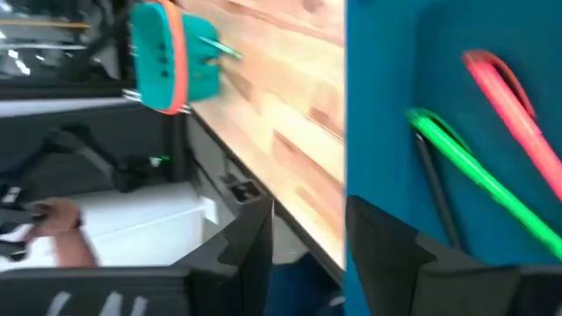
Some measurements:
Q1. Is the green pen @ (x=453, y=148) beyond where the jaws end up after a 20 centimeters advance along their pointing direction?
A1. Nope.

